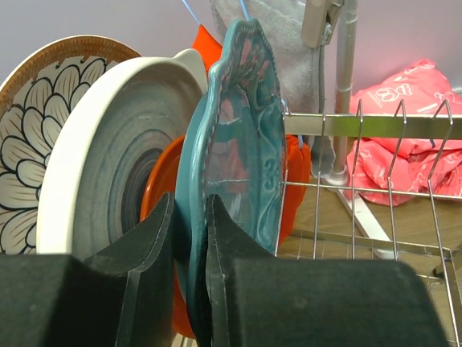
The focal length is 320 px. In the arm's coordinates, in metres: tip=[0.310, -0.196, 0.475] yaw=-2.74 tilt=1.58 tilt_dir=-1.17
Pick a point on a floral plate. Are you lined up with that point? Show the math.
Floral plate: pixel (26, 113)
Where the gripper would land if lowered vertically: (193, 202)
Offset right in the image ≈ -0.090 m
Offset up in the image ≈ 0.051 m
Image right, in the arm's axes = (cos(yaw), sin(yaw)) = (cos(-2.74), sin(-2.74)) = (-0.920, -0.391)
Image up, in the arm's axes = (-sin(yaw), cos(yaw)) = (0.391, -0.920)
Move = offset right × image right + offset up × image up = -0.090 × (-0.920, -0.391) + 0.051 × (0.391, -0.920) = (0.103, -0.012) m
Target = tip + move = (0.310, -0.196) + (0.103, -0.012) = (0.413, -0.208) m
Distance to move = √(0.103² + (-0.012)²) = 0.104 m
Lined up (within 0.02 m)? 0.104 ≥ 0.02, so no
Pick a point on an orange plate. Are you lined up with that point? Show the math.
Orange plate: pixel (162, 178)
Where the gripper would land if lowered vertically: (193, 202)
Offset right in the image ≈ -0.025 m
Offset up in the image ≈ 0.033 m
Image right, in the arm's axes = (cos(yaw), sin(yaw)) = (cos(-2.74), sin(-2.74)) = (-0.920, -0.391)
Image up, in the arm's axes = (-sin(yaw), cos(yaw)) = (0.391, -0.920)
Move = offset right × image right + offset up × image up = -0.025 × (-0.920, -0.391) + 0.033 × (0.391, -0.920) = (0.036, -0.021) m
Target = tip + move = (0.310, -0.196) + (0.036, -0.021) = (0.346, -0.217) m
Distance to move = √(0.036² + (-0.021)²) = 0.042 m
Lined up (within 0.02 m)? 0.042 ≥ 0.02, so no
